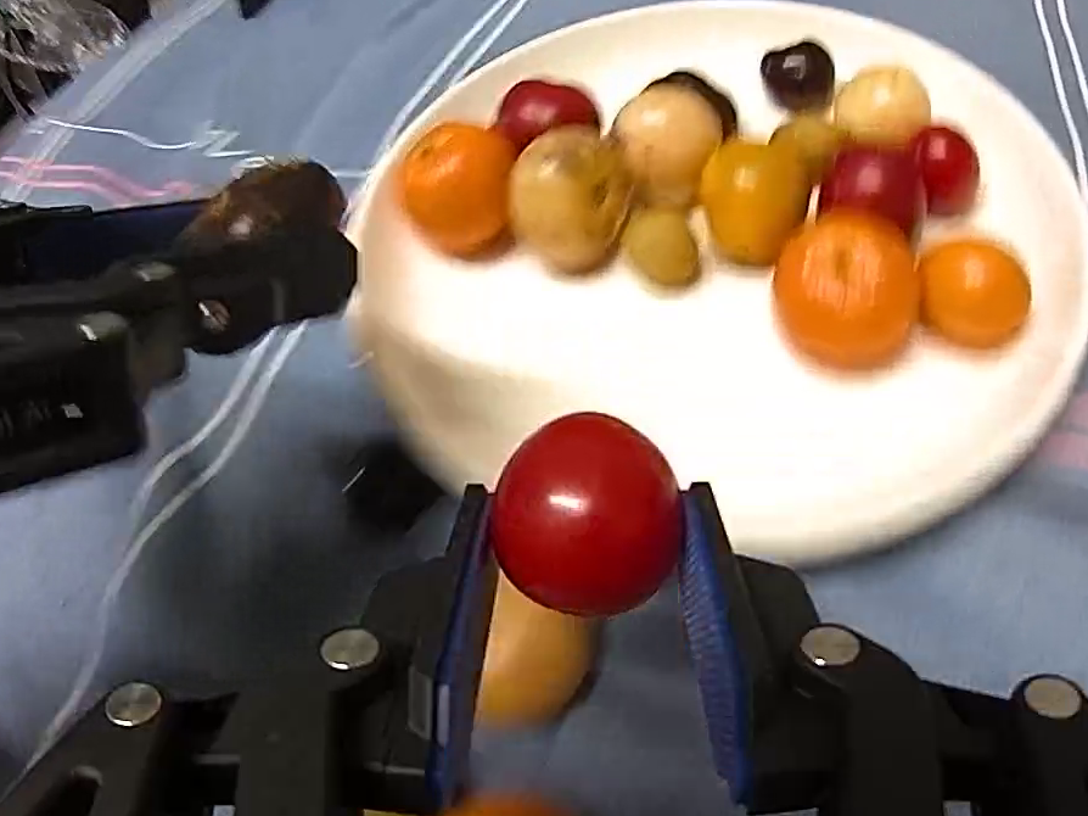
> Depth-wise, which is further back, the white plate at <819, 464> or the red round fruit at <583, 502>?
I'd go with the white plate.
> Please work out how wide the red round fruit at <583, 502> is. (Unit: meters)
My estimate is 0.030 meters.
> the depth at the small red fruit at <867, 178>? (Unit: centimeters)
It's roughly 22.9 centimeters from the lens.
